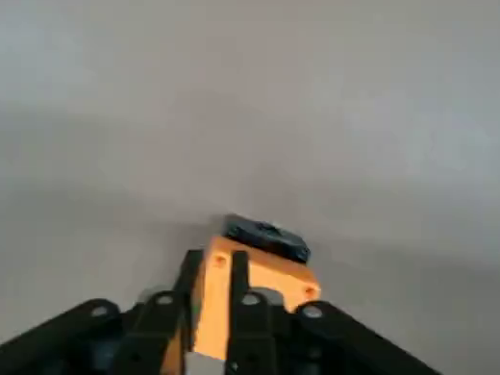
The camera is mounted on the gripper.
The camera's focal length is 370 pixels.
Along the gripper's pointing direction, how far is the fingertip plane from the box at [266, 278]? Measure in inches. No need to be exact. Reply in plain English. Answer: Roughly 4 inches ahead of the tips.
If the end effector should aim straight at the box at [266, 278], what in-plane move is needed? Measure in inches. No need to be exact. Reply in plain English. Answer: The move is 1 inch to the right and 2 inches down.
